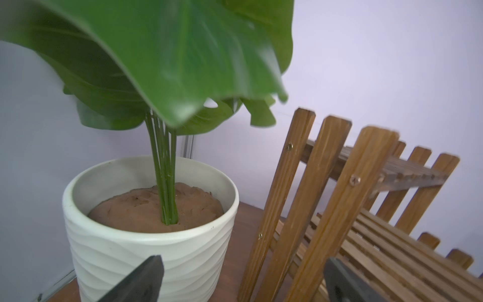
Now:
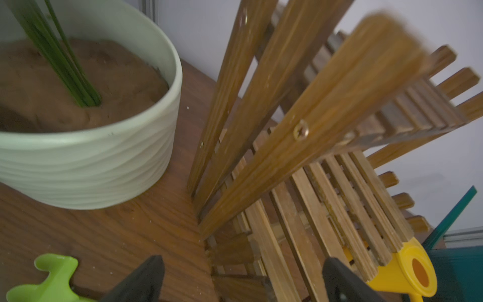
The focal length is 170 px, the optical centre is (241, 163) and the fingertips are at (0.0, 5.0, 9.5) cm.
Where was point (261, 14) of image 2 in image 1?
[302, 141]
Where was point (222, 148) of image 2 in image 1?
[288, 225]
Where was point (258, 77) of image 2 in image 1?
[310, 167]
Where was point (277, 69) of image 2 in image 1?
[323, 159]
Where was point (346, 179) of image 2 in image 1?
[392, 247]
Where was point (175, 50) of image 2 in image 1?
[227, 176]
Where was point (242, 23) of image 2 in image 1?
[290, 147]
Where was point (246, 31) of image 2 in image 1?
[293, 150]
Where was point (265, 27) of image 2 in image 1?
[304, 147]
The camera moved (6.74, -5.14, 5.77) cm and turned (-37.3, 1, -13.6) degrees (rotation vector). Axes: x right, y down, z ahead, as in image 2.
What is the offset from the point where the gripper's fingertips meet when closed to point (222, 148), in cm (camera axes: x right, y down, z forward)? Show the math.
Same point in image 1: (288, 225)
Lens distortion: small
Corrected for the turn = (288, 225) rotated by (37.3, -1, 13.6) degrees = (281, 120)
Parallax in x = 281 − 222 = 59 px
Pixels from centre = 281 − 241 = 40 px
Depth = (focal length × move right − pixels from centre × move ahead) / parallax = (170 × 6.74 − 40 × 5.77) / 59 = (1145.8 − 230.8) / 59 = 915 / 59 = 15.5 cm
Right of the camera = (x − centre x) × depth / focal length = (222 − 241) × 15.5 / 170 = -1.7 cm
Down from the camera = (y − centre y) × depth / focal length = (148 − 163) × 15.5 / 170 = -1.4 cm
From the fingertips = (right, down, depth) − fingertips = (-1.7, -1.4, 15.5) − (0.0, 5.0, 9.5) = (-1.7, -6.4, 6.0) cm
Between the fingers? no
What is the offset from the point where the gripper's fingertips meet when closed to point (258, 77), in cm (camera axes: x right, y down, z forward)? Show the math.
Same point in image 1: (310, 167)
Lens distortion: small
Corrected for the turn = (310, 167) rotated by (37.3, -1, 13.6) degrees = (331, 63)
Parallax in x = 331 − 258 = 73 px
Pixels from centre = 331 − 241 = 90 px
Depth = (focal length × move right − pixels from centre × move ahead) / parallax = (170 × 6.74 − 90 × 5.77) / 73 = (1145.8 − 519.3) / 73 = 626.5 / 73 = 8.6 cm
Right of the camera ≈ 0.9 cm
Down from the camera ≈ -4.1 cm
From the fingertips = (right, down, depth) − fingertips = (0.9, -4.1, 8.6) − (0.0, 5.0, 9.5) = (0.9, -9.1, -0.9) cm
Between the fingers? no
